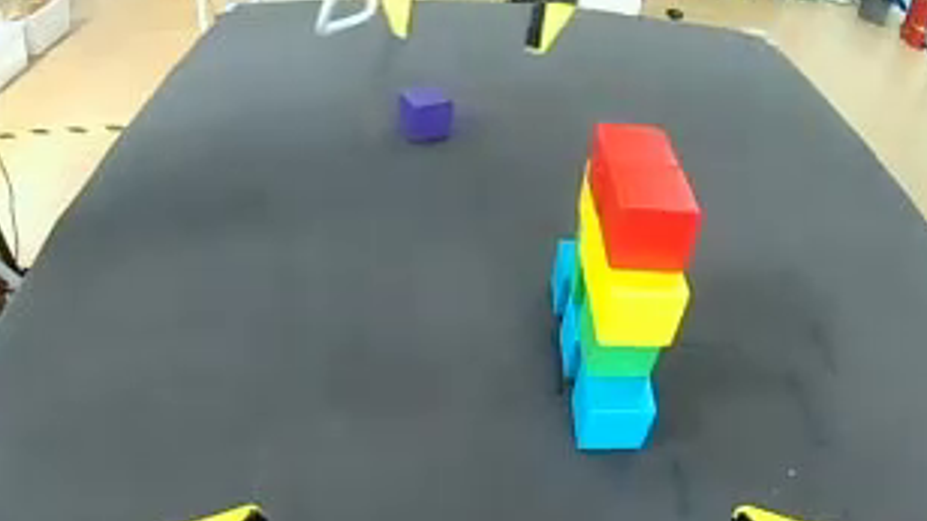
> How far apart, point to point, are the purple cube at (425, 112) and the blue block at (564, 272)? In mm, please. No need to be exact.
189 mm
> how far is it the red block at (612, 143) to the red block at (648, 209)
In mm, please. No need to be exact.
47 mm
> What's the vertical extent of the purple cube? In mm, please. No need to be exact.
30 mm
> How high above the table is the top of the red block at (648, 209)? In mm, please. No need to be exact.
117 mm
